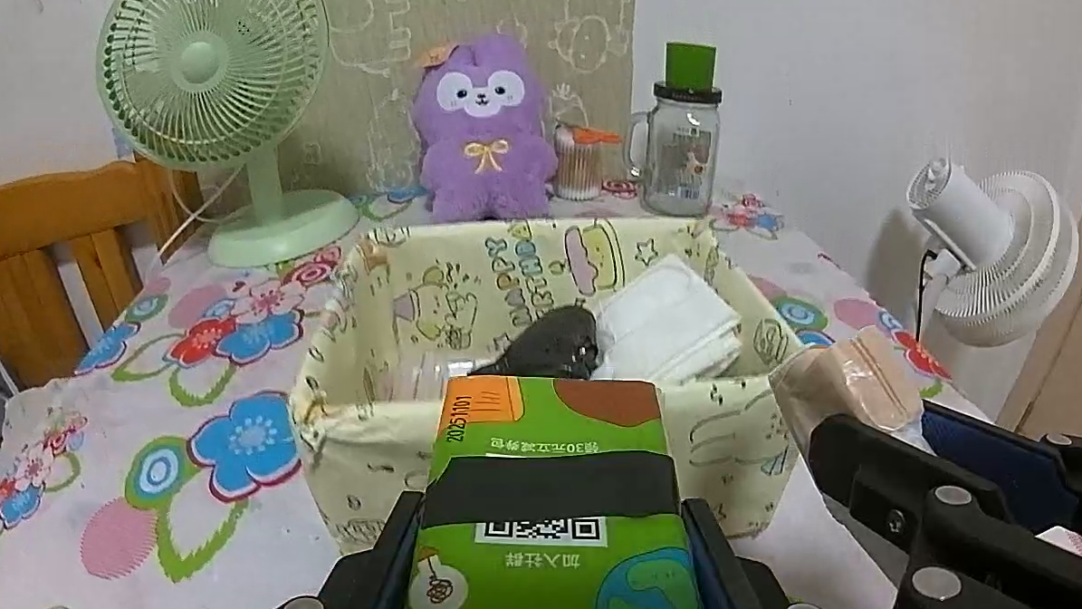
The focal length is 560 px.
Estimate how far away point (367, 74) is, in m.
0.561
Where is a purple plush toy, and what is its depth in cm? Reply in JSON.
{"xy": [490, 159], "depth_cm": 51.5}
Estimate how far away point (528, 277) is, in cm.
31.0
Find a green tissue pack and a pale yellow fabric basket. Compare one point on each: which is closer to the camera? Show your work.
Green tissue pack: pixel (550, 576), depth ≈ 8.8 cm
Pale yellow fabric basket: pixel (460, 286), depth ≈ 30.6 cm
Depths: 8.8 < 30.6
Closer: green tissue pack
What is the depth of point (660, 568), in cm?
9.1
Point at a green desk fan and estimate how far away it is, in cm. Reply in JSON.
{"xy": [214, 44], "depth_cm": 32.5}
